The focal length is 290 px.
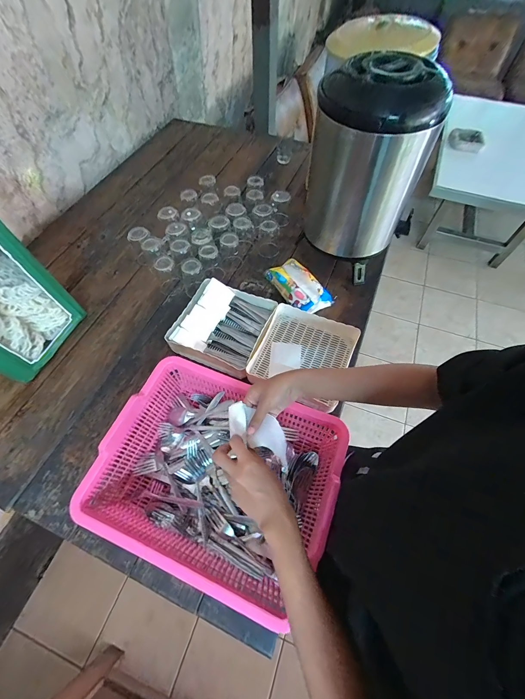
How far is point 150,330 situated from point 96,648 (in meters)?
1.08

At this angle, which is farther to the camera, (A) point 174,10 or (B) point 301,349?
(A) point 174,10

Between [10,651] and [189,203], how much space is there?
1.57 meters

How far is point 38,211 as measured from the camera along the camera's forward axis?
3.122 feet

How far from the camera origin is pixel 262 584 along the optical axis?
1.527 feet

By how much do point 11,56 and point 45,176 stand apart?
27.8 cm

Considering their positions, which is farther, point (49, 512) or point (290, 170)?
point (290, 170)

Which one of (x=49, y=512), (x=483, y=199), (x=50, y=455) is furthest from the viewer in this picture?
(x=483, y=199)

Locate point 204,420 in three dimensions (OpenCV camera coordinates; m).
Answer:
(-0.122, 0.150, 0.602)

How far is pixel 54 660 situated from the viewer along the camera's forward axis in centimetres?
94.8

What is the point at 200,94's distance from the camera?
4.457 feet

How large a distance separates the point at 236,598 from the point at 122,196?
1.29 meters

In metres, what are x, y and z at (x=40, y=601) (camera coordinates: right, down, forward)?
(-0.778, 0.884, 1.003)

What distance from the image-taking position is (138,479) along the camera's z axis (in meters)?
0.55

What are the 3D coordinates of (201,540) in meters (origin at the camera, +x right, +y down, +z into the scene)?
(-0.106, 0.331, 0.496)

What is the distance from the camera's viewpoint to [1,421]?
0.64 metres

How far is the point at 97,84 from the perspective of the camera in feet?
3.15

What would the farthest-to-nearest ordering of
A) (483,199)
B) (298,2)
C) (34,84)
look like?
1. (298,2)
2. (483,199)
3. (34,84)

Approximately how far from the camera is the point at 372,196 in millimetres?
656

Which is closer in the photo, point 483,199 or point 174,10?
point 174,10

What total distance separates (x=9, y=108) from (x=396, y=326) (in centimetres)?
171.5

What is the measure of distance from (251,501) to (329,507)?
0.472 feet

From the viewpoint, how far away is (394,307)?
1.60 m
